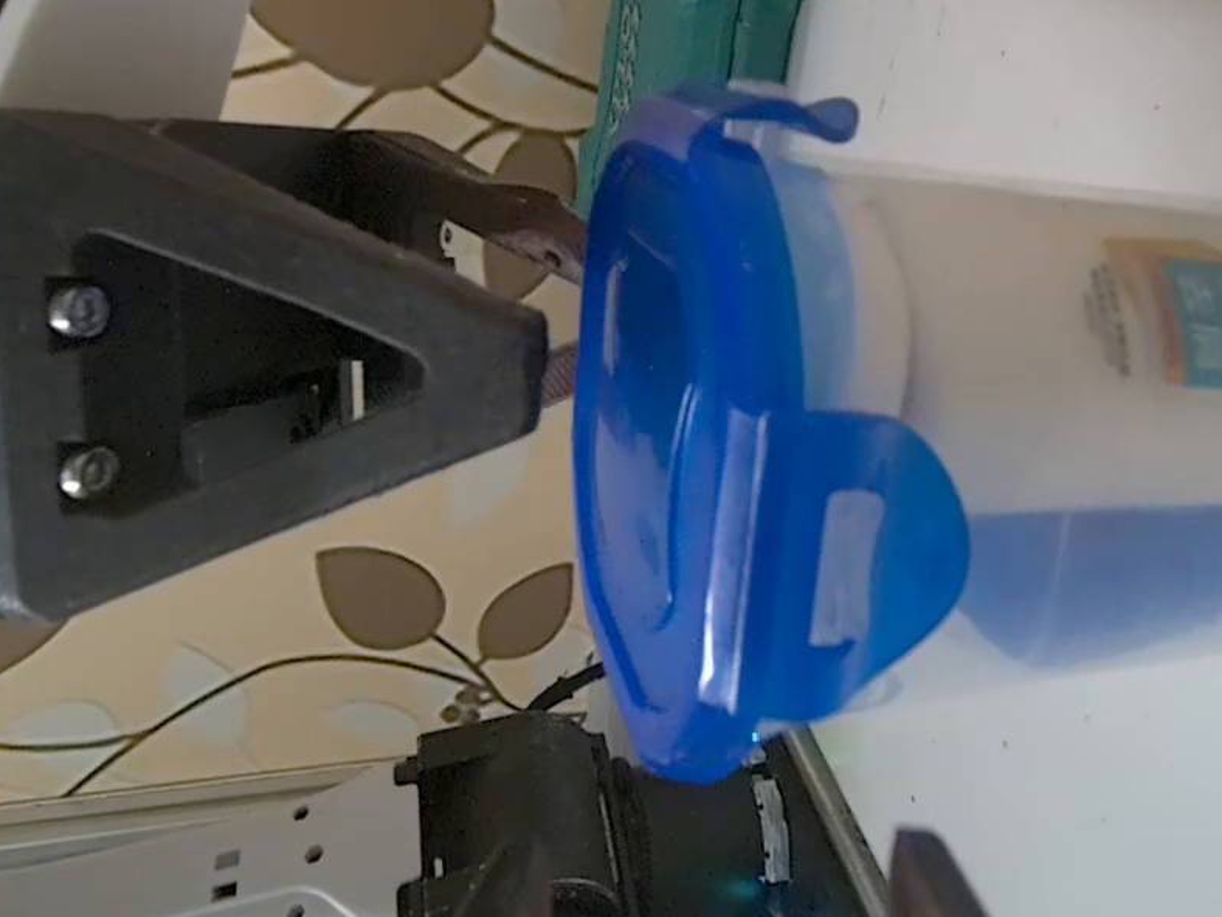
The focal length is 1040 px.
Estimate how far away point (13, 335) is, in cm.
15.0
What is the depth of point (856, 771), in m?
0.39
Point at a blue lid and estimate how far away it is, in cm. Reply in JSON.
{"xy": [754, 621], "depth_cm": 11.2}
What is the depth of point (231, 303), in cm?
16.8
